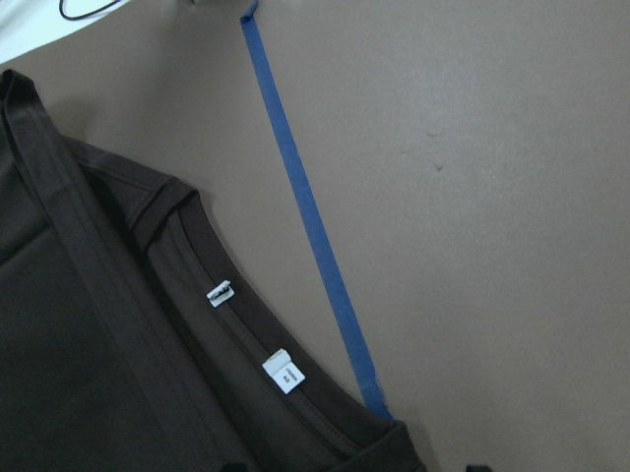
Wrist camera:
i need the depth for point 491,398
Estimated at 7.9 inches.

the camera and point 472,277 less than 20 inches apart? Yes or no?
yes

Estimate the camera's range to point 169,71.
Maybe 12.2 inches.

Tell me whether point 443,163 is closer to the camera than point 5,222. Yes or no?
yes

